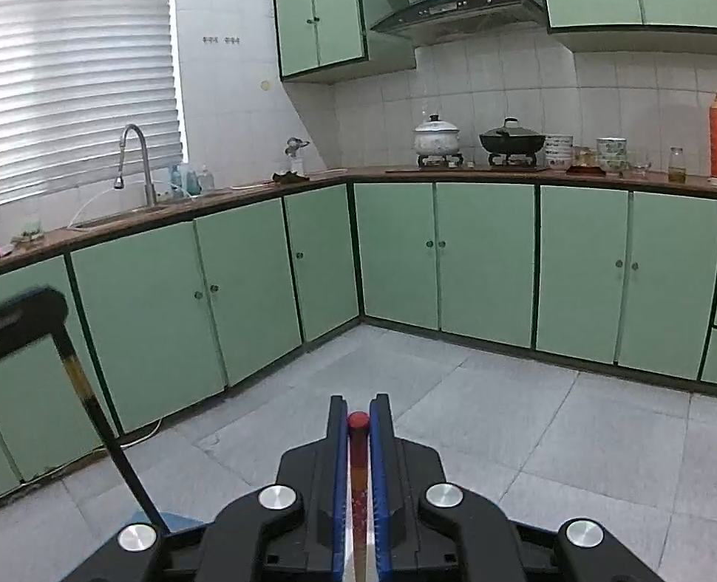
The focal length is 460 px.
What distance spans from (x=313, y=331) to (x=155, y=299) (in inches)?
32.68

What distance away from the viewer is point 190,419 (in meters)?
1.62

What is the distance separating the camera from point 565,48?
172.1cm

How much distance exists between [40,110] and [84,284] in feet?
2.87

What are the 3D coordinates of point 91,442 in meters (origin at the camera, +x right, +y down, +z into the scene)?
(-0.938, 0.530, 1.331)

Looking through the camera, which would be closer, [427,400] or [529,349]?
[427,400]

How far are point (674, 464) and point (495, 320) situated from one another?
39.28 inches

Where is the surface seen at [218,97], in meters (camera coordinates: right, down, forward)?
(-0.722, -1.001, 2.114)

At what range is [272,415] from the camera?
5.357 feet

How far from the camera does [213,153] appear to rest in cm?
215.1

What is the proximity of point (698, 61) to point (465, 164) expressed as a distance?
1.33 meters

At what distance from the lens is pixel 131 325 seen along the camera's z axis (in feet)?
4.63

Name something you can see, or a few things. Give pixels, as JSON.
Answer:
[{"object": "red-topped wooden chopstick", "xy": [358, 557]}]

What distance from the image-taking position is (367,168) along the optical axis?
8.379ft

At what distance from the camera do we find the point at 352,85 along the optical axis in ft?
8.61

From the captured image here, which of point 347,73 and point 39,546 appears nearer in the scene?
point 39,546

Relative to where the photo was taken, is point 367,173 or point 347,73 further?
point 347,73

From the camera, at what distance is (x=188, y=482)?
4.171 ft
